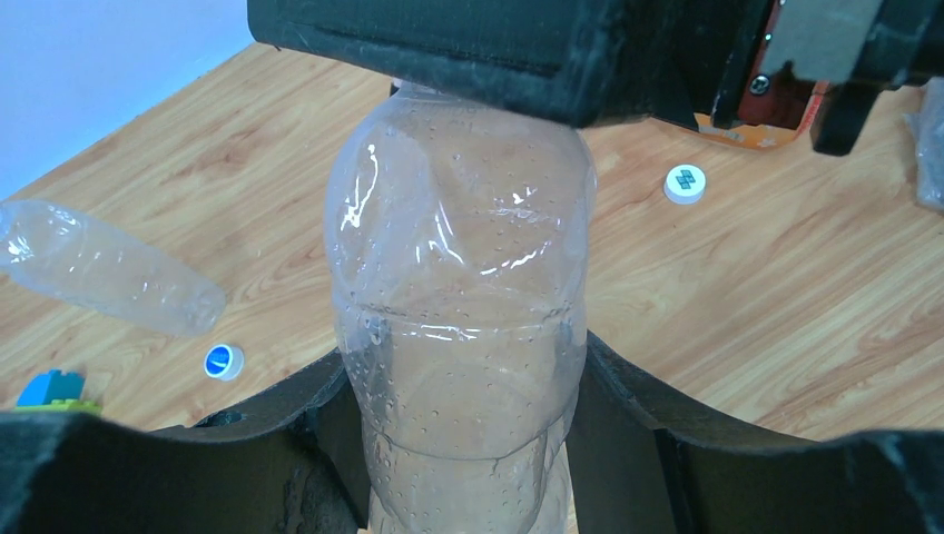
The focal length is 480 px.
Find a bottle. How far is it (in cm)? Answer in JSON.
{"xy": [70, 256], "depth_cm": 32.4}
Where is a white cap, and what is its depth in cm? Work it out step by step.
Location: (682, 188)
Endpoints: (680, 204), (690, 165)
Size in pixels = sqrt((690 - 680)**2 + (204 - 165)**2) = 40 px
Actual size ~ 3.3 cm
Depth = focal length * actual size / size in pixels = 480 * 3.3 / 40 = 39.6 cm
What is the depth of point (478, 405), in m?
0.08
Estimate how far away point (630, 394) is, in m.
0.09
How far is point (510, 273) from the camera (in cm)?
7.4
